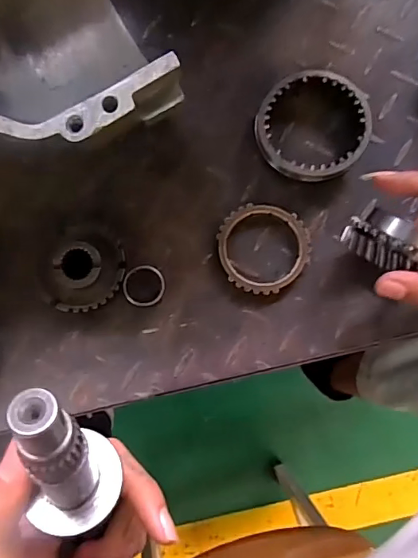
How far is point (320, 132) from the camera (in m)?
0.34
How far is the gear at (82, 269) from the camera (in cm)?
34.5
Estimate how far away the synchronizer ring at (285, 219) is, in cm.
34.5
